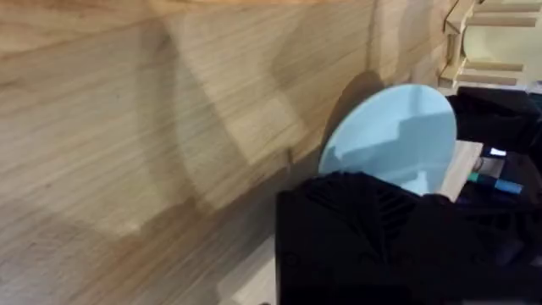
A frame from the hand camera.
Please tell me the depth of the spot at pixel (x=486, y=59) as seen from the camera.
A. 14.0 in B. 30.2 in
A
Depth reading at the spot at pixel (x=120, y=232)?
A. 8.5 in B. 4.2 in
B
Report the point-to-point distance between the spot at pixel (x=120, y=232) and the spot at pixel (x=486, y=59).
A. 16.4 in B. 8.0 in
A
